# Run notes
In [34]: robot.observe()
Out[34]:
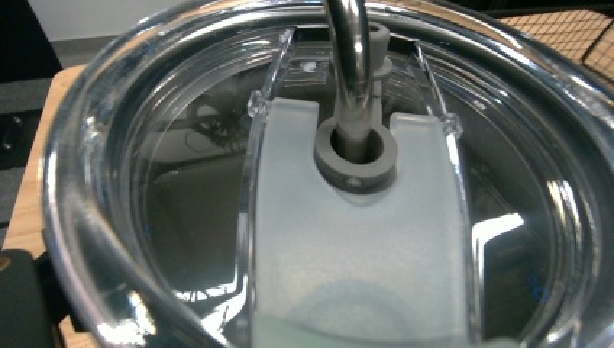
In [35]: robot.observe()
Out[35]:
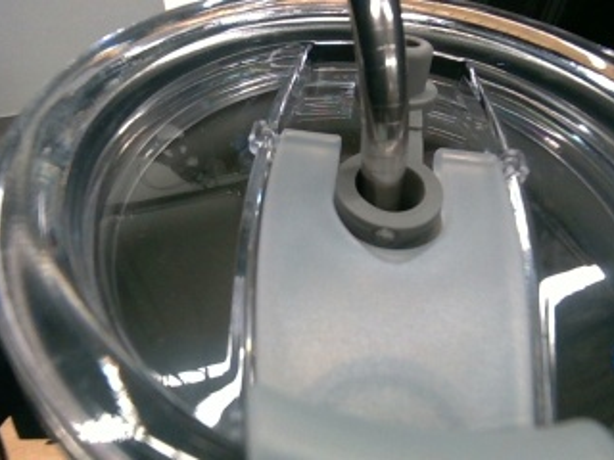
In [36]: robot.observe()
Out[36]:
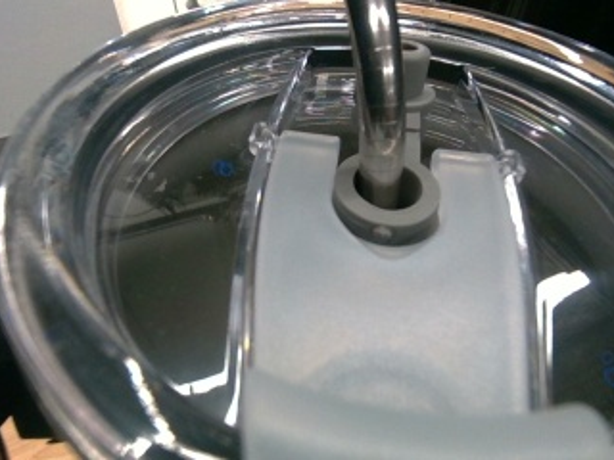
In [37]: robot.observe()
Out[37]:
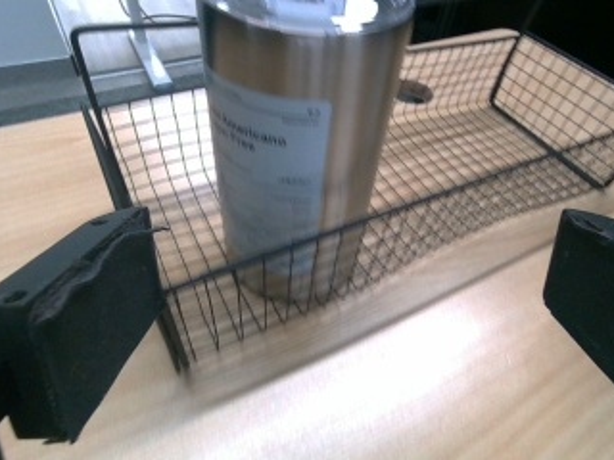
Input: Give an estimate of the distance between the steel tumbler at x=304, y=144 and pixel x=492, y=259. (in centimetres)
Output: approximately 18.6 centimetres
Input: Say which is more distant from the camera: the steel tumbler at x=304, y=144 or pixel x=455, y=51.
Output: pixel x=455, y=51
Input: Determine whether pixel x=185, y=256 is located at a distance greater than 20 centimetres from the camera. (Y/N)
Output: Y
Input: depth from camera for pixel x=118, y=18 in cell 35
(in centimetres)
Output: approximately 148.9 centimetres
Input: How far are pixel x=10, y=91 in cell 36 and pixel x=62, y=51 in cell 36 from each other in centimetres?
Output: approximately 22.6 centimetres
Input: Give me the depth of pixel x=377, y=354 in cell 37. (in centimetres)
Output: approximately 23.8 centimetres
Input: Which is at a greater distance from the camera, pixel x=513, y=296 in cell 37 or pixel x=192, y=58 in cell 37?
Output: pixel x=192, y=58 in cell 37
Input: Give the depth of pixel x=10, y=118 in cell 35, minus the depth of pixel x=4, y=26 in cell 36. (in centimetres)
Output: 22.1 centimetres
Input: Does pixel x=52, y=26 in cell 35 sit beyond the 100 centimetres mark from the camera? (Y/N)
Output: Y
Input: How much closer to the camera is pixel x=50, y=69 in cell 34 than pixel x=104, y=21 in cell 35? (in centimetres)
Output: 48.0 centimetres
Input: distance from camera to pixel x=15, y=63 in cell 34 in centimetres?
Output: approximately 96.3 centimetres
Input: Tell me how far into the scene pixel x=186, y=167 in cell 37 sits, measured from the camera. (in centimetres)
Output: approximately 33.1 centimetres
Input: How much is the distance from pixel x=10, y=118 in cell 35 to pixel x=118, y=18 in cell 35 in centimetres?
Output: approximately 54.4 centimetres
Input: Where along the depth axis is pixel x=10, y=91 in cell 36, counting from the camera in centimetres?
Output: approximately 145.9 centimetres
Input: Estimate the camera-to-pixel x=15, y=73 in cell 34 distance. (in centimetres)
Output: approximately 98.4 centimetres
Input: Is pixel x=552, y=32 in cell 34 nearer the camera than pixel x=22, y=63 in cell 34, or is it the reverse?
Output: pixel x=552, y=32 in cell 34
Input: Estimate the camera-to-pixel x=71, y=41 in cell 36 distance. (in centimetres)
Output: approximately 143.8 centimetres
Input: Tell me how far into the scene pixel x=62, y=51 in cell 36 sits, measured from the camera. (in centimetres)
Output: approximately 144.2 centimetres
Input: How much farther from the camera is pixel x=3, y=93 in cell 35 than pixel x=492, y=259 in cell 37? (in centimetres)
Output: 123.4 centimetres
